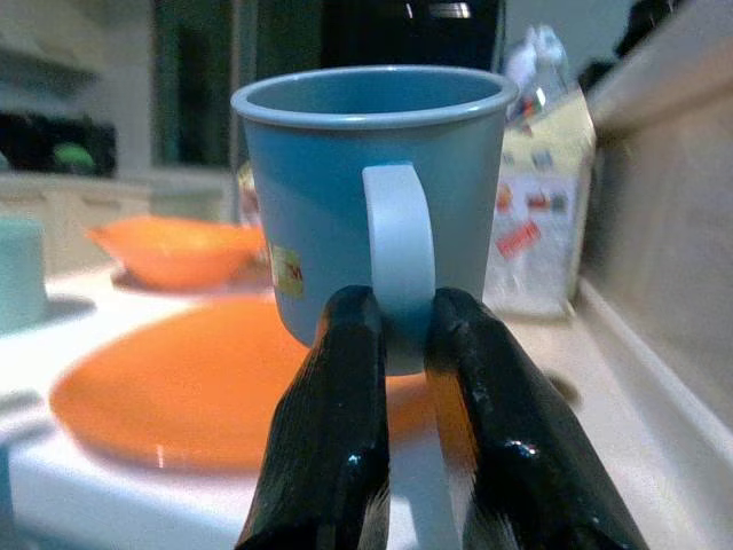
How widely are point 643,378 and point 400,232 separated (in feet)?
0.893

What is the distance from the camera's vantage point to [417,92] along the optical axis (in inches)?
6.72

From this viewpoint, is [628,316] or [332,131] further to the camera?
[628,316]

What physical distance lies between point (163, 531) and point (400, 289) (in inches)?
6.81

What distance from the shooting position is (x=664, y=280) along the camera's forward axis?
302 mm

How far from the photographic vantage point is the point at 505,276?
1.558ft

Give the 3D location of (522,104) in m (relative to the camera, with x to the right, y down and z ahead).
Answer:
(0.180, -0.193, 0.536)

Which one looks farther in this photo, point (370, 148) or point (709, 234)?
point (709, 234)

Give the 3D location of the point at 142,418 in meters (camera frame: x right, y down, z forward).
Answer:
(-0.112, 0.073, 0.231)

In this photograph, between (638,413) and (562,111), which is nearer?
(638,413)

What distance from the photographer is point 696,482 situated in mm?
207

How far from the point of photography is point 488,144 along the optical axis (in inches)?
4.91

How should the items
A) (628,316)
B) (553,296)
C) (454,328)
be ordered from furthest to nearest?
(553,296), (628,316), (454,328)

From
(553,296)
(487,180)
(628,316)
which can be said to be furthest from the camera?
(553,296)

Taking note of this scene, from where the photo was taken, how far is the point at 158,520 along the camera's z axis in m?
0.194

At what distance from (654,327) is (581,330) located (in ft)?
0.468

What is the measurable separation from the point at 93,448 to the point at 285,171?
0.582 feet

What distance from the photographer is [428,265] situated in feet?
0.299

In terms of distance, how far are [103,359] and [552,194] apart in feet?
1.317

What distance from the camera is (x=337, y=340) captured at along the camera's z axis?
0.246 feet

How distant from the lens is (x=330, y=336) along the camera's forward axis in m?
0.076

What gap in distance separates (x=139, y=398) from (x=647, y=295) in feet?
1.104

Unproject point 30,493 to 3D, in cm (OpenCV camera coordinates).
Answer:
(-15.4, 10.1, 21.4)
